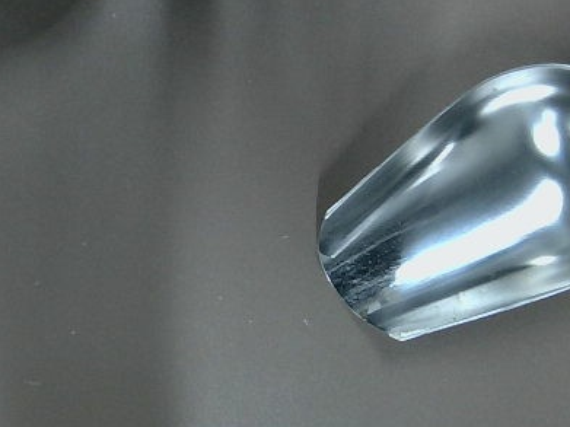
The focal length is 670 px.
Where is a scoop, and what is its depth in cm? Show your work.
Location: (526, 191)
Edge pixels: (475, 86), (545, 297)
Apparent size = √((545 - 475)² + (297 - 86)²) = 222 px
Physical size ≈ 9.9 cm
Depth = focal length · physical size / apparent size = 670 · 9.9 / 222 = 29.9 cm
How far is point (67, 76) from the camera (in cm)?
32.5
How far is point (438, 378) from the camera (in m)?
0.330
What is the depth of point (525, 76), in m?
0.289
